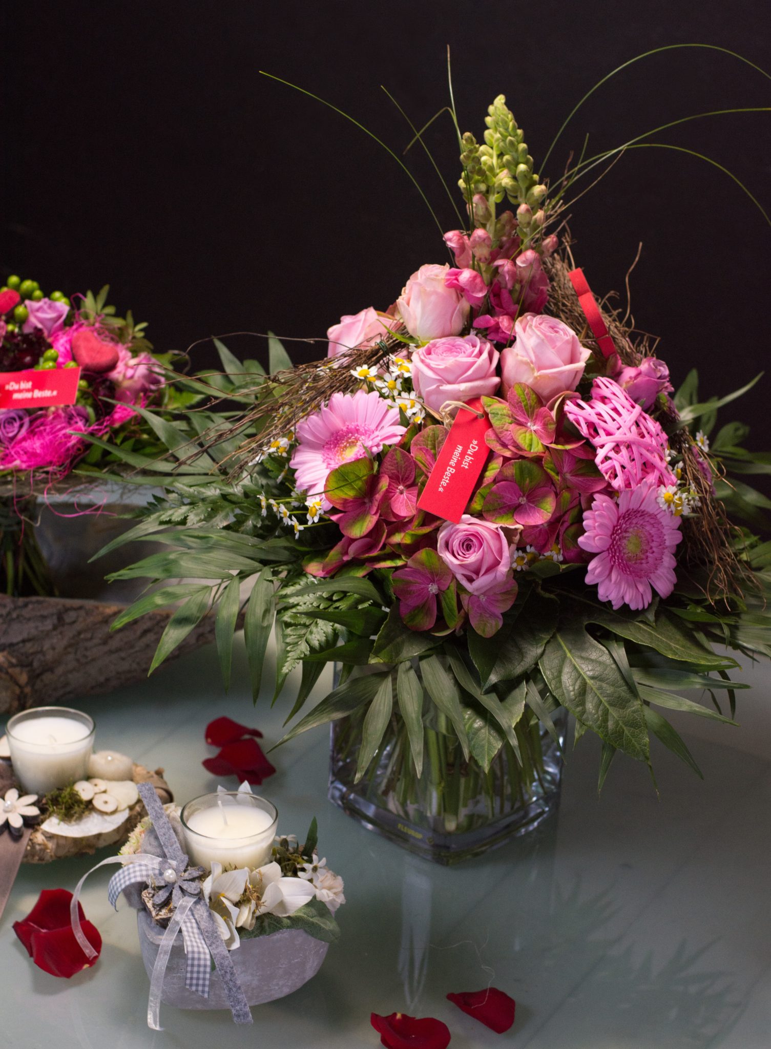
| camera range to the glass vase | 965mm. |
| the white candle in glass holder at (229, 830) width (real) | 52mm. |
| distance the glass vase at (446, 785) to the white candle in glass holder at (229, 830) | 152mm. |
